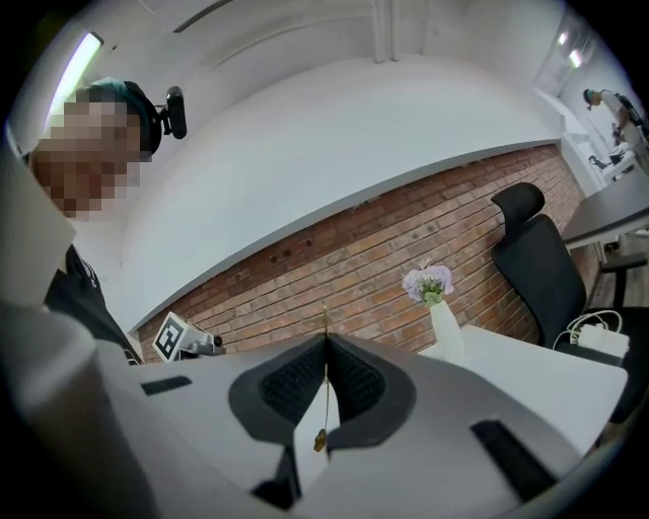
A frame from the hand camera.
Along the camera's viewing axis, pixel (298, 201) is 61 cm out.
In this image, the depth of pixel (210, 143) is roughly 92 cm.
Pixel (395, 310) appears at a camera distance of 59 cm.
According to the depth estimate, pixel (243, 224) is 65 cm from the camera.
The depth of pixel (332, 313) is 64 cm.
